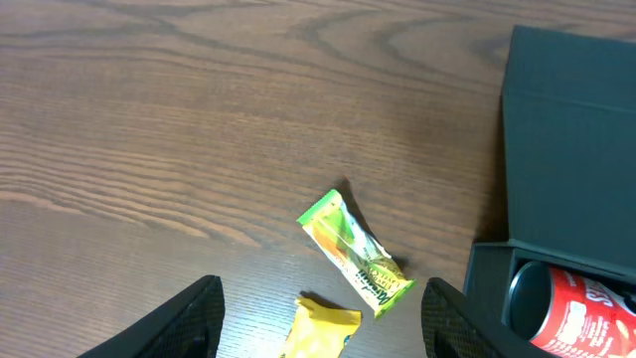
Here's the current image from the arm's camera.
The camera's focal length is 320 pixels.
The picture puts the point at (403, 45) at a depth of 36.2 centimetres.
The picture puts the point at (233, 281) at a depth of 33.6 centimetres.
Along the camera's viewing axis, the point at (213, 37) is 39.4 centimetres out.
The point at (421, 214) sits 32.6 centimetres from the camera.
